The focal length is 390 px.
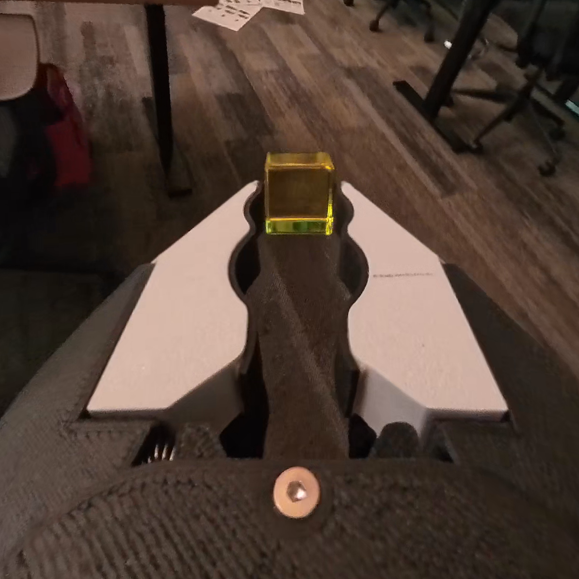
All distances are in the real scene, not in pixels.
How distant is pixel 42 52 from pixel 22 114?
4.628ft

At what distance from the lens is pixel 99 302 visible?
43.37 inches

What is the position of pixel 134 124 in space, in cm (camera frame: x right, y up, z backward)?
(-61.1, 66.0, -146.5)

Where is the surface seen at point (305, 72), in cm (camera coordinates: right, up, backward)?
(8.5, 114.8, -187.0)

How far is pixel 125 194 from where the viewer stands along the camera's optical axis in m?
1.291

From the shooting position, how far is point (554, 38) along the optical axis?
1311mm

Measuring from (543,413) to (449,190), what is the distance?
5.588 ft

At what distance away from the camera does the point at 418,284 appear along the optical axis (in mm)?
89

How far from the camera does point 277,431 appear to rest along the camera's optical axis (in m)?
1.018

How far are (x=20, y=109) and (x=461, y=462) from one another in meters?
0.769

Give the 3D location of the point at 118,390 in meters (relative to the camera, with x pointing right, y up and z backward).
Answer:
(-0.029, -0.016, -0.072)

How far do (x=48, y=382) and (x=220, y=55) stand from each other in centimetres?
214.7

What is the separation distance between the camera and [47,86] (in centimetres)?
105.9

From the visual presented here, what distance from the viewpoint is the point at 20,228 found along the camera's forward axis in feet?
2.064

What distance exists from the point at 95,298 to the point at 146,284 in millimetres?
1127

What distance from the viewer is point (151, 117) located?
150.0 cm

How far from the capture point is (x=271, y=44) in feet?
6.446

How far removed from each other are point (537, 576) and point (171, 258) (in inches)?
3.32
